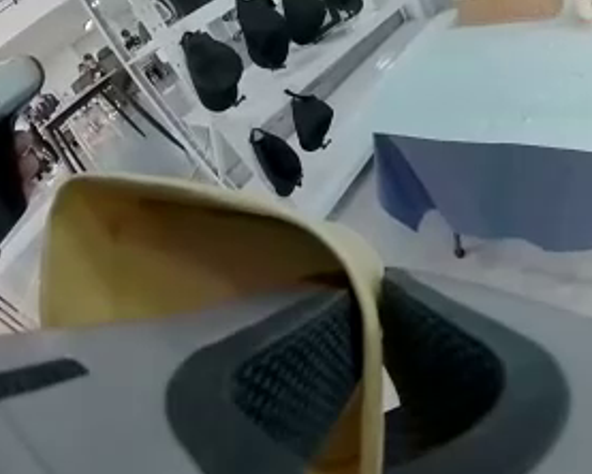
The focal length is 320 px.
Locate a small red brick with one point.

No small red brick in this image

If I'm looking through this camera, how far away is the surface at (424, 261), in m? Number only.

1.127

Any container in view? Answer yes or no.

Yes

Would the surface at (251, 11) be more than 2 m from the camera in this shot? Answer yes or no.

No

